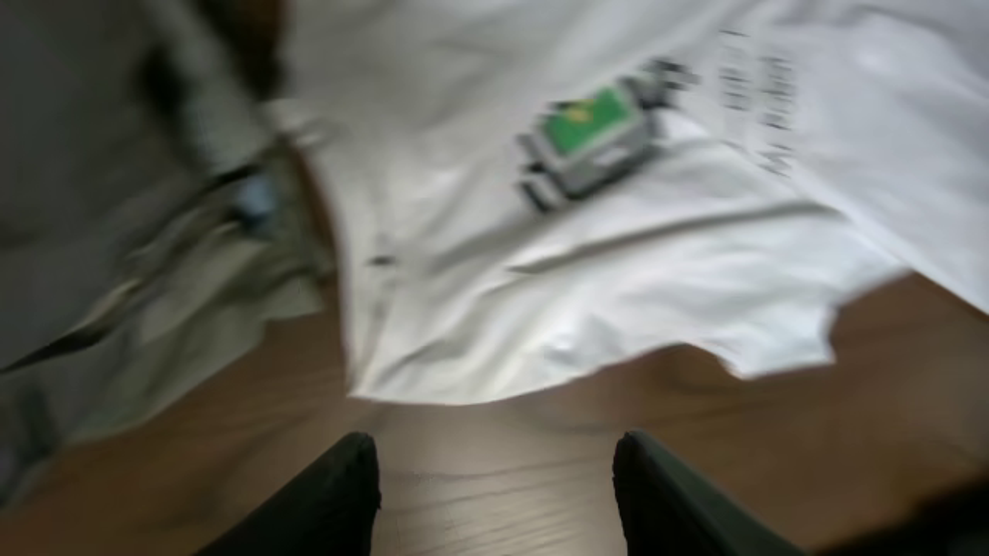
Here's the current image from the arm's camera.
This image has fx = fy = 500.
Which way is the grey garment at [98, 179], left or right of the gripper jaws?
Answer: Left.
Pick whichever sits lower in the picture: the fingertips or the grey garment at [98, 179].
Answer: The fingertips.
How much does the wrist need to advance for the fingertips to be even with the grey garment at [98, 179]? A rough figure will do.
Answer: 12 centimetres.
